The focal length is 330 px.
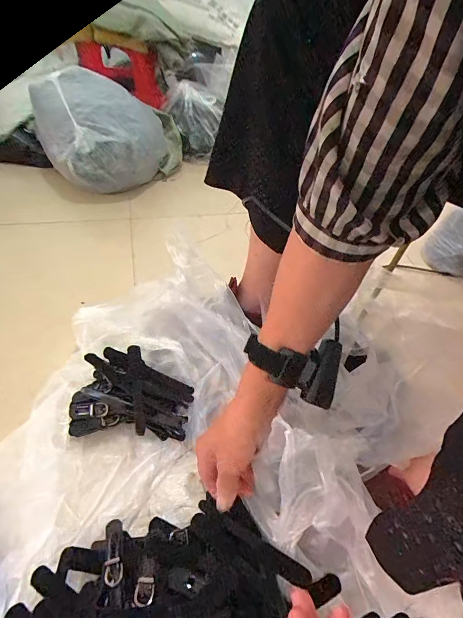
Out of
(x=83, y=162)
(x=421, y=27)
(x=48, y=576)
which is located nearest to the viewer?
(x=421, y=27)

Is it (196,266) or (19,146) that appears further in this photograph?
(19,146)

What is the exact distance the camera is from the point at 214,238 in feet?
2.394

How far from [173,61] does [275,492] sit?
92.4cm

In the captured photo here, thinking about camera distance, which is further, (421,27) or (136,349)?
(136,349)

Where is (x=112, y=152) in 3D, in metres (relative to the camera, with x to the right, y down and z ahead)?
(-0.249, -0.327, 0.701)

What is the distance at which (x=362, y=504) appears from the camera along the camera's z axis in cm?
29.2

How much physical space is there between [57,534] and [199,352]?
0.247 meters

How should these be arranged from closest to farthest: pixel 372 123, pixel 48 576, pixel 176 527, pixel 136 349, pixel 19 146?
pixel 372 123, pixel 48 576, pixel 176 527, pixel 136 349, pixel 19 146

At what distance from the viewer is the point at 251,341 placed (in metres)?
0.333

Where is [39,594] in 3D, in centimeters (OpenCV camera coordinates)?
(-17.4, 25.8, 30.2)

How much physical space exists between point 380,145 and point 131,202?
65.6cm

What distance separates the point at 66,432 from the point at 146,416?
0.343 ft

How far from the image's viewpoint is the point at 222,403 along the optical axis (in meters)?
0.438

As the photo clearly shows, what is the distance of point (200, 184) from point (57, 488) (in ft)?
2.244

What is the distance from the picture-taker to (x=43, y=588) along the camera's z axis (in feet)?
1.001

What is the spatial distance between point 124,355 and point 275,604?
0.310m

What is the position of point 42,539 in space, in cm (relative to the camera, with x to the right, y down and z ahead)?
(-19.2, 23.4, 34.0)

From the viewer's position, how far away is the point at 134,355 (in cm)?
45.3

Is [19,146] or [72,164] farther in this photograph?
[19,146]

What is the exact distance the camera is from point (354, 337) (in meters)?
0.483

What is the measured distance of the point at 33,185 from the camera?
0.809 metres

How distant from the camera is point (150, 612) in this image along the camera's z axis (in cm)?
29.2
